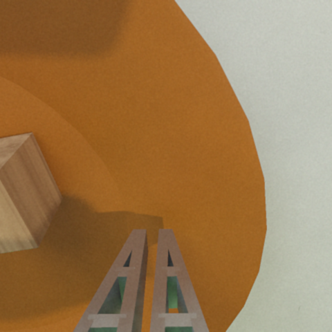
<question>Does the spot at pixel [146, 225] fall at a range of less than 20cm from the camera?
A: No
B: Yes</question>
<answer>B</answer>
<question>Next, the distance between the spot at pixel [43, 221] and the block at [4, 196].</question>
<answer>1.9cm</answer>
<question>What distance separates the block at [4, 196] from the camera?
A: 17.2cm
B: 9.0cm</question>
<answer>B</answer>
<question>What's the distance from my viewpoint to the spot at pixel [274, 240]?
A: 2.9cm
B: 13.7cm
C: 6.3cm</question>
<answer>B</answer>
<question>What's the length of the vector from the spot at pixel [270, 90] to the spot at pixel [225, 23]?
A: 2.6cm
B: 8.3cm
C: 4.6cm</question>
<answer>A</answer>
